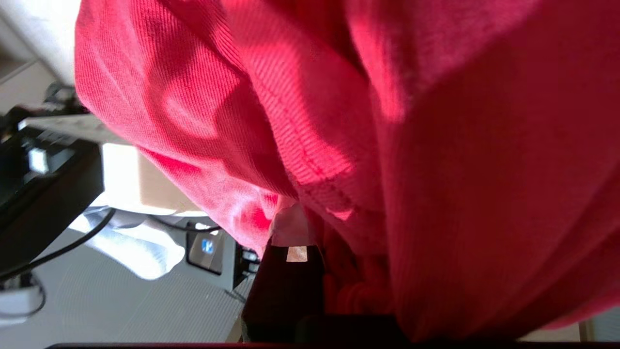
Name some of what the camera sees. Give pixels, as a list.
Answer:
- red garment (436,145)

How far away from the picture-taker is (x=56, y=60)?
4.182ft

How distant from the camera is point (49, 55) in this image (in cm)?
127.6
